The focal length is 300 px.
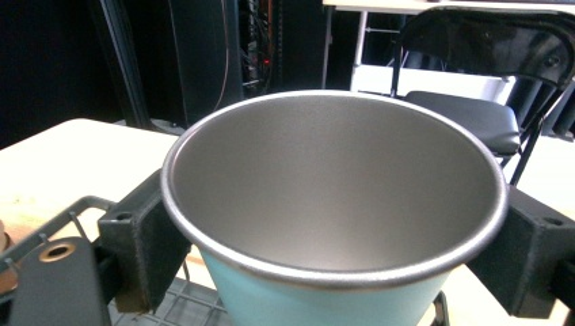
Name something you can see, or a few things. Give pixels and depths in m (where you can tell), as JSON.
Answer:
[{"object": "rack", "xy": [73, 209], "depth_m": 0.193}, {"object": "cup", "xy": [332, 197]}]

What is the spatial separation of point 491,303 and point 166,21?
137.0 centimetres

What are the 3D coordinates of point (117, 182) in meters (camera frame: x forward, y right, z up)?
(0.382, -0.221, -0.026)

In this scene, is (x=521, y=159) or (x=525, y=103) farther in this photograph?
(x=525, y=103)

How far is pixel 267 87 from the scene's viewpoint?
1.971 meters

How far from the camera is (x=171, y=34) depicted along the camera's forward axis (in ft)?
4.040

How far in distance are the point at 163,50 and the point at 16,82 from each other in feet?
1.738

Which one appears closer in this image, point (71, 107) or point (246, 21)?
point (71, 107)

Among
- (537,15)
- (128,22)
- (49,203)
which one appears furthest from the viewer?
(128,22)

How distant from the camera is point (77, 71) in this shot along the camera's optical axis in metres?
1.242

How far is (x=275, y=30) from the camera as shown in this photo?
1849 mm

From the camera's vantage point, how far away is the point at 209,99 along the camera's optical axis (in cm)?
146.0

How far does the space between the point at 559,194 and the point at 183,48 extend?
1763 mm

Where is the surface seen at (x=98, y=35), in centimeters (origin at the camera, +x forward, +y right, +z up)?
(121.8, -78.6, 52.7)

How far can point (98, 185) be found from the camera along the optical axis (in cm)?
37.6

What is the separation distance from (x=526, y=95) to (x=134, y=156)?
2034 millimetres

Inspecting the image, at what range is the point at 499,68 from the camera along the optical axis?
29.30 inches

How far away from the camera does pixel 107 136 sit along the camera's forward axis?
0.486m
